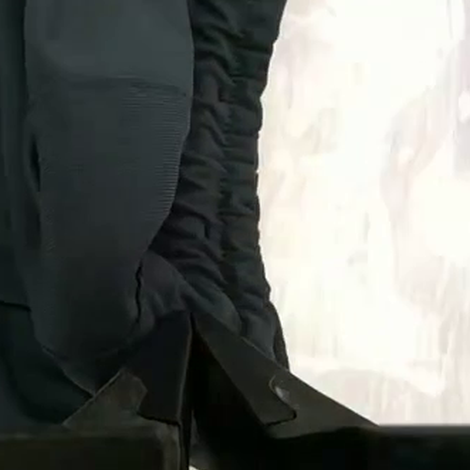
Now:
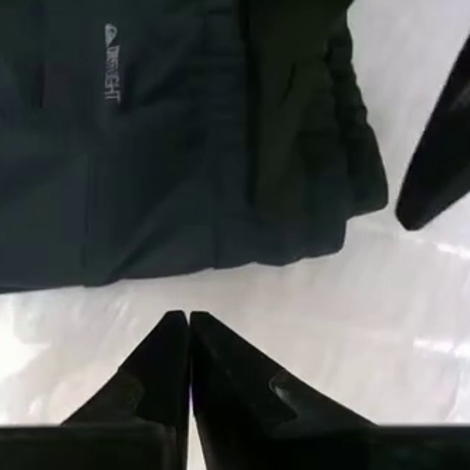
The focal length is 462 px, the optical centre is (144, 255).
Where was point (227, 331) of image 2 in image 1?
on the gripper
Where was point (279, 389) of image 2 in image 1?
on the gripper
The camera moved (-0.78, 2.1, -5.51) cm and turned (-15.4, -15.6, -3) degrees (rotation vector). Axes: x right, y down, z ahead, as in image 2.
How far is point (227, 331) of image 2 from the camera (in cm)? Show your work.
In image 1: it moves with the camera, so can't triangulate
Estimated depth ≈ 9.3 cm
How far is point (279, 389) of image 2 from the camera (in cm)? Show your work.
In image 1: it moves with the camera, so can't triangulate
Estimated depth ≈ 6.8 cm
